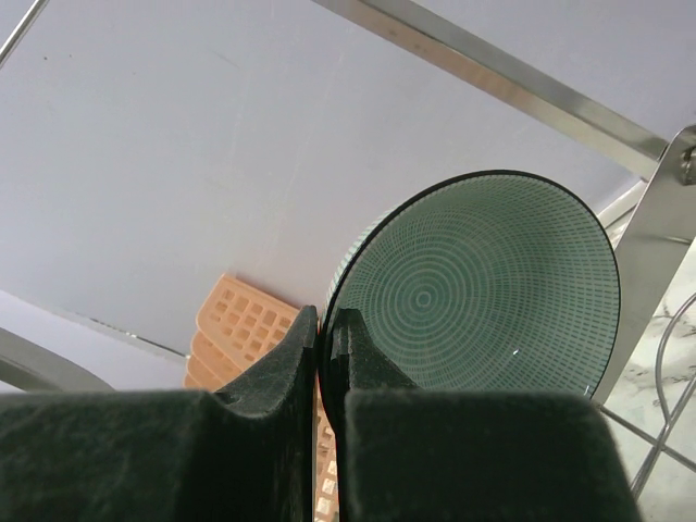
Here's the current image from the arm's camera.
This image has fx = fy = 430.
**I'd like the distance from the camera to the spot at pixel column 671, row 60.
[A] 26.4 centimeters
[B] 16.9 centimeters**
[A]

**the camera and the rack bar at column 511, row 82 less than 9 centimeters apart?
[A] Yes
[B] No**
[B]

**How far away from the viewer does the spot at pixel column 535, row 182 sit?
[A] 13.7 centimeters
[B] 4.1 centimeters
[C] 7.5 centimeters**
[A]

